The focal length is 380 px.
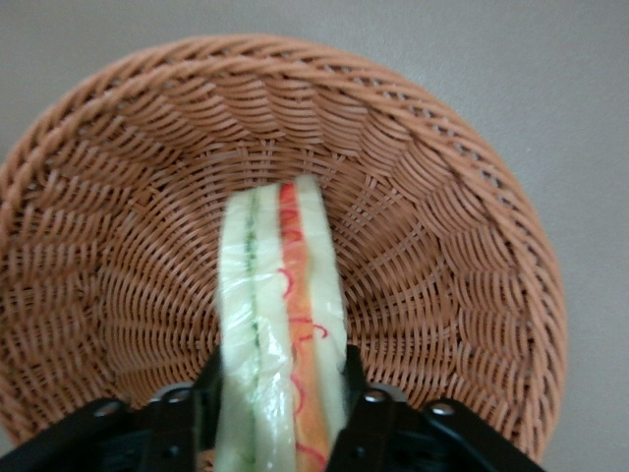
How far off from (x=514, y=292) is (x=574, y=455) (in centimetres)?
15.0

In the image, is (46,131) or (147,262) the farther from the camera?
(147,262)

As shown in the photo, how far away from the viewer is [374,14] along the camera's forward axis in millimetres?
200

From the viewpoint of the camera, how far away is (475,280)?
0.196 metres

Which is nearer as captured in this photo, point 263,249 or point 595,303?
point 263,249

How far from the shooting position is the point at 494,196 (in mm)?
160

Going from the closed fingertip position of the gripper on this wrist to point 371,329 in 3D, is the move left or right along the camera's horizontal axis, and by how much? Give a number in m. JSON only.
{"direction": "right", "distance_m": 0.044}

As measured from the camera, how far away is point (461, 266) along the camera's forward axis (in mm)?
201

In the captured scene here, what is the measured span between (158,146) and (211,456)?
0.149 m

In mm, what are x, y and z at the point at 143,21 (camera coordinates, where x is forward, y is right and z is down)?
(215, -98, -125)

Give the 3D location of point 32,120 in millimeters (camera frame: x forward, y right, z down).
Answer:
(235, -176, -75)

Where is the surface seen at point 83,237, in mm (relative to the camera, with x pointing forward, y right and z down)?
(215, -133, -2)

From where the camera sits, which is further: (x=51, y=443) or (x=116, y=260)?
(x=116, y=260)

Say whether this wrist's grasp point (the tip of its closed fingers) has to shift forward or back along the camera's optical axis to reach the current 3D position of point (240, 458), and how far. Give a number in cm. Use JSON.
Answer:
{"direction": "back", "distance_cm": 3.2}

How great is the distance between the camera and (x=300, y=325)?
14.4 centimetres

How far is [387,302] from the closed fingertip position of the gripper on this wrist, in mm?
79

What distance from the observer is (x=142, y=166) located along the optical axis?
0.678 ft

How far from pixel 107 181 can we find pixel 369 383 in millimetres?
170

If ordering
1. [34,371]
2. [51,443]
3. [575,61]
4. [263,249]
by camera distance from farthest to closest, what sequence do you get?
[34,371], [575,61], [263,249], [51,443]

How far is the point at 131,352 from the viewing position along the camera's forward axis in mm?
241

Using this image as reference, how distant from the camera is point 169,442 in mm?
88

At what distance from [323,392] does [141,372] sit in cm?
15.9

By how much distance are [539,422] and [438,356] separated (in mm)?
56

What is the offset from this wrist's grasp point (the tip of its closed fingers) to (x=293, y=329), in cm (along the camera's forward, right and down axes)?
(-2.0, 0.3, -1.9)

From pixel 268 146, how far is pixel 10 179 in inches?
4.85

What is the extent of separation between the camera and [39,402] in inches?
8.53

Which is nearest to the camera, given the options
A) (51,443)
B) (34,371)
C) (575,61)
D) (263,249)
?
(51,443)
